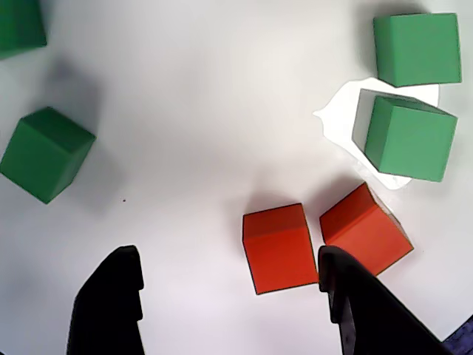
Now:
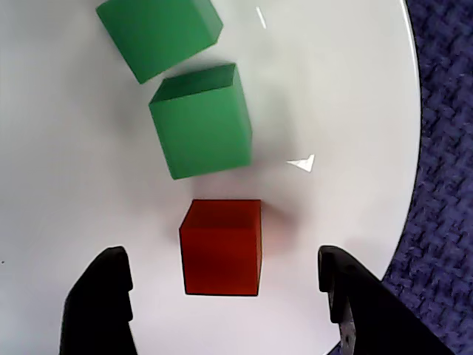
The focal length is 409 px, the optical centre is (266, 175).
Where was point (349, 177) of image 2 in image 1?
[448, 234]
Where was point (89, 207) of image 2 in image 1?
[246, 188]
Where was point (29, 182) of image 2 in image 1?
[192, 139]
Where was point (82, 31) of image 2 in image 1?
[319, 38]
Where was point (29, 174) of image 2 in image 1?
[196, 132]
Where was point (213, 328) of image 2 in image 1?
[288, 335]
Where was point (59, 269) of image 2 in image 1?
[167, 237]
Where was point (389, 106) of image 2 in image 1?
out of view
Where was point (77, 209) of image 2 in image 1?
[232, 185]
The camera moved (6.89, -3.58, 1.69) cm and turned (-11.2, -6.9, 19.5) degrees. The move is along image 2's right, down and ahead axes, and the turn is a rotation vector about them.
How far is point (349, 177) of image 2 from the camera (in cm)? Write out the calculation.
Match in image 1: (448, 234)
Lens distortion: too large to triangulate
Depth by eye ≈ 12.9 cm
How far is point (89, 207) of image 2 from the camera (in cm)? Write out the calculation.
Match in image 1: (246, 188)
Lens distortion: too large to triangulate
Depth by eye ≈ 12.9 cm
